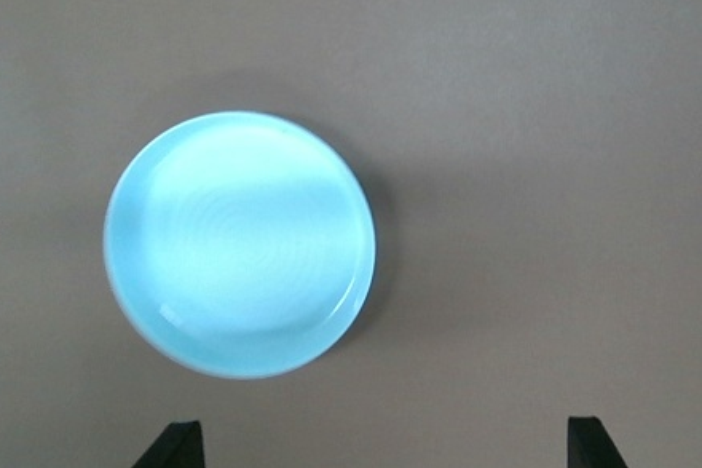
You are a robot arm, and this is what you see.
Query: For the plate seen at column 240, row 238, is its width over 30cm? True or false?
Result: false
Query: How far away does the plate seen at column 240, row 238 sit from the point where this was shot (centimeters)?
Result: Maybe 43.6cm.
